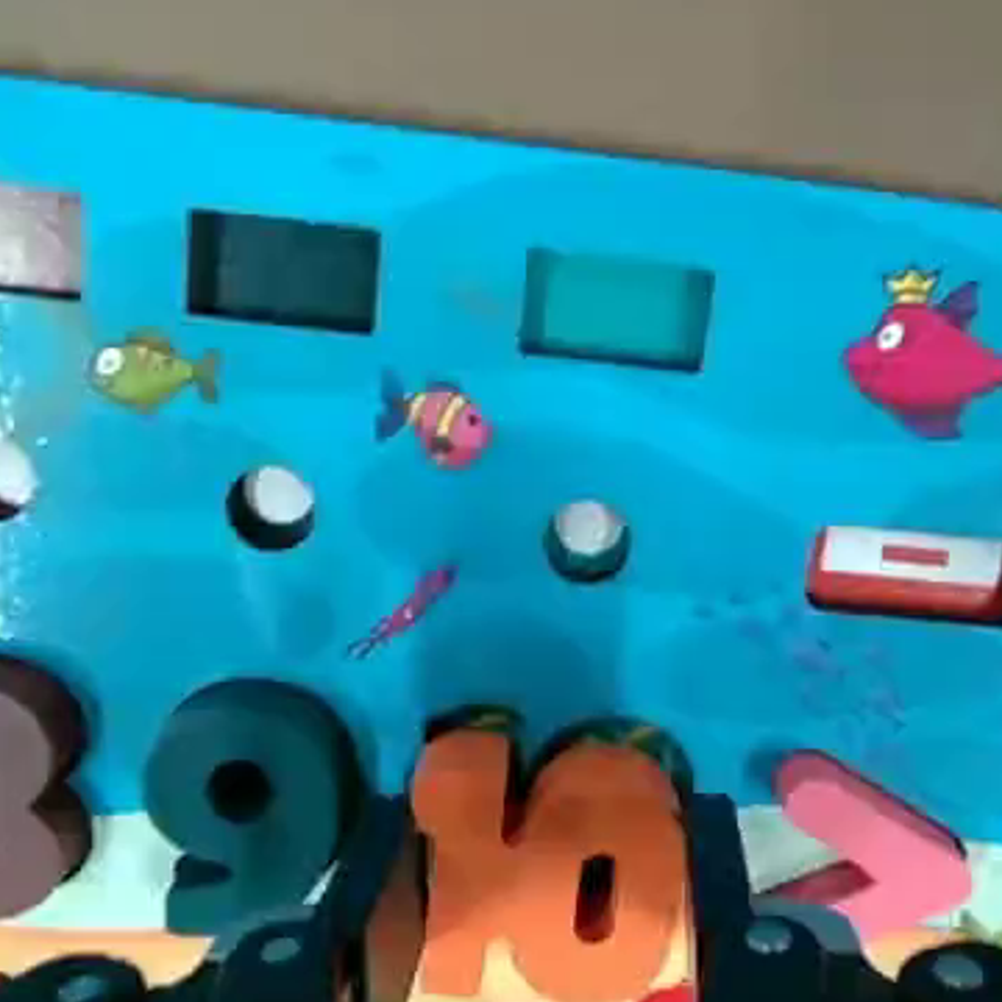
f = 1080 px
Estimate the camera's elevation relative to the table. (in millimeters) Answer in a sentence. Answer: It's 153 millimetres up.
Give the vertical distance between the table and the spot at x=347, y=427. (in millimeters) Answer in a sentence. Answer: It's 0 millimetres up.
